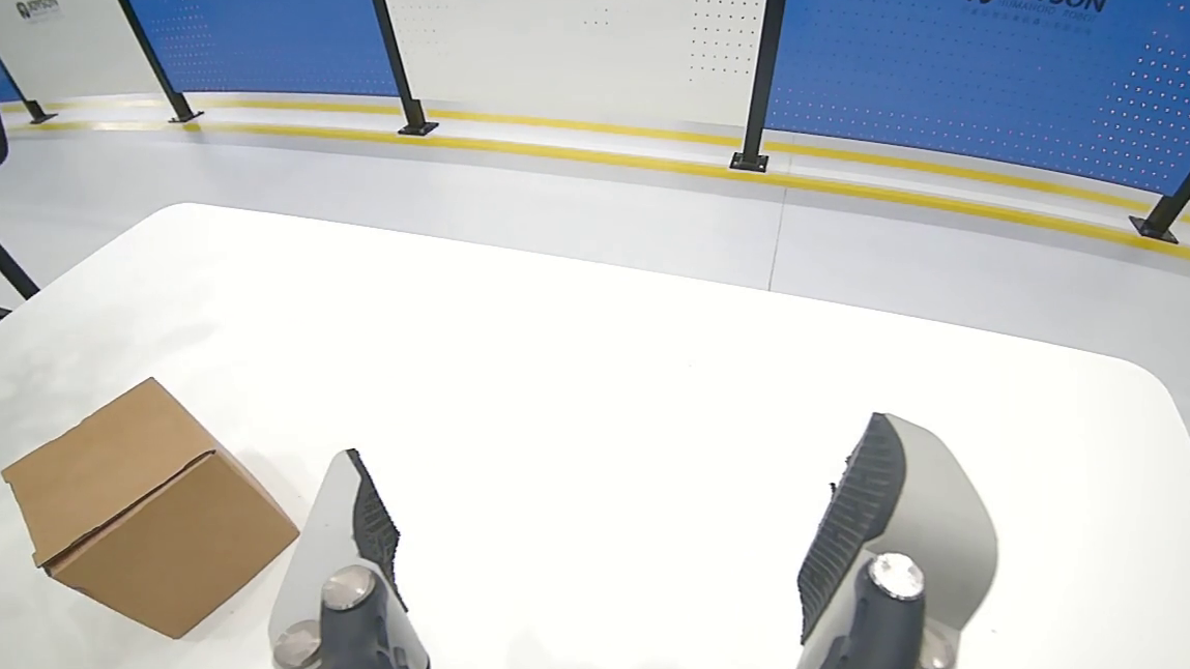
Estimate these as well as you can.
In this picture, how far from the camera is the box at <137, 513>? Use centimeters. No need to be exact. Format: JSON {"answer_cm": 21}
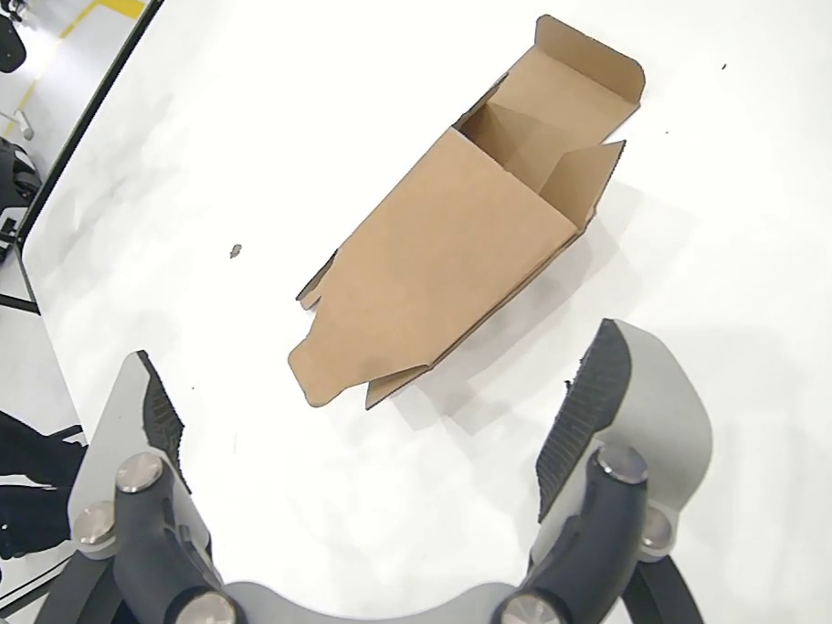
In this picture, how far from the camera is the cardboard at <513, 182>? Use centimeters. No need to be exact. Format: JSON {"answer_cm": 18}
